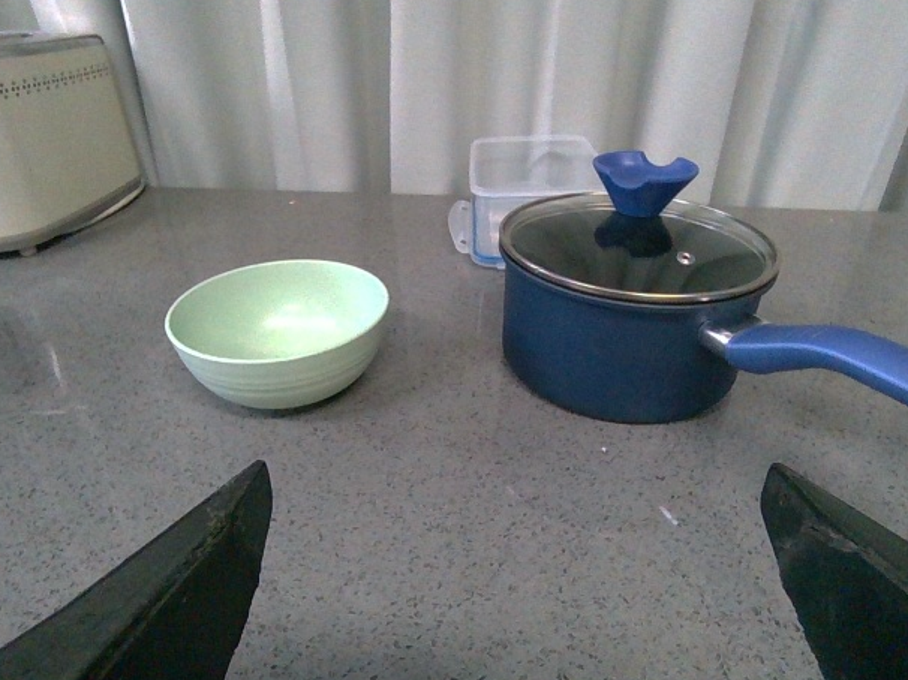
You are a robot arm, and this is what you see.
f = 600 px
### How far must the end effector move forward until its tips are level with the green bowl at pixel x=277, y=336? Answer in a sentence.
Ignoring sideways offset, the green bowl is ahead of the fingertips along the gripper's pointing direction by 29.4 cm.

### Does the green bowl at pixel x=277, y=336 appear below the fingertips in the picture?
No.

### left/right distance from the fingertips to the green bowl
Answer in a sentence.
The sideways correction needed to align the end effector with the green bowl is 13.6 cm to the left.

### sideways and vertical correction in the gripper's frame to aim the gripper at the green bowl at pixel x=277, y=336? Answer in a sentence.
In the gripper frame, pointing the fingers straight at the green bowl at pixel x=277, y=336 calls for a shift of 13.6 cm to the left and 13.8 cm down.

